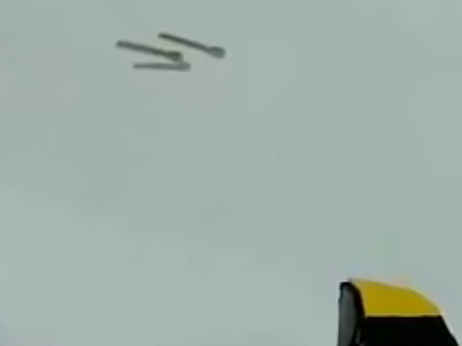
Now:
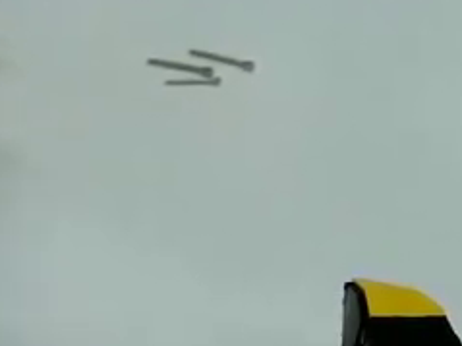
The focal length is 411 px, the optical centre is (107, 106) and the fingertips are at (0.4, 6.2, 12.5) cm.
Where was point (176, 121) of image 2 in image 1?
[150, 106]
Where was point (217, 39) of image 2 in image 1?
[190, 25]
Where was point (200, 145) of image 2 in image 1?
[169, 131]
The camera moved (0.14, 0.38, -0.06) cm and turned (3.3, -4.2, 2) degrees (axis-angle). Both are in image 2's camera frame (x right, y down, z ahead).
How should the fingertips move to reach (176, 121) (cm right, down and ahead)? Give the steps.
In image 1: (150, 106)
Lens distortion: small
Corrected for the turn = (150, 106) rotated by (-3.3, 4.2, -2) degrees = (181, 128)
Parallax in y = 128 - 121 = 7 px, too small to triangulate
Estimated depth ≈ 26.6 cm
Right of the camera = (x - centre x) × depth / focal length = (176 - 107) × 26.6 / 411 = 4.5 cm
Down from the camera = (y - centre y) × depth / focal length = (121 - 106) × 26.6 / 411 = 1.0 cm
Offset = (right, down, depth) - fingertips = (4.5, 1.0, 26.6) - (0.4, 6.2, 12.5) = (4.1, -5.2, 14.1) cm
Would closing now pinch that exact spot? no
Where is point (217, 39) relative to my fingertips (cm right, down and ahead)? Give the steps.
In image 1: (190, 25)
Lens distortion: small
Corrected for the turn = (190, 25) rotated by (-3.3, 4.2, -2) degrees = (218, 45)
Parallax in y = 45 - 39 = 6 px, too small to triangulate
Estimated depth ≈ 31.5 cm
Right of the camera ≈ 8.7 cm
Down from the camera ≈ -5.3 cm
Offset = (right, down, depth) - fingertips = (8.7, -5.3, 31.5) - (0.4, 6.2, 12.5) = (8.3, -11.5, 19.0) cm
Would closing now pinch that exact spot? no
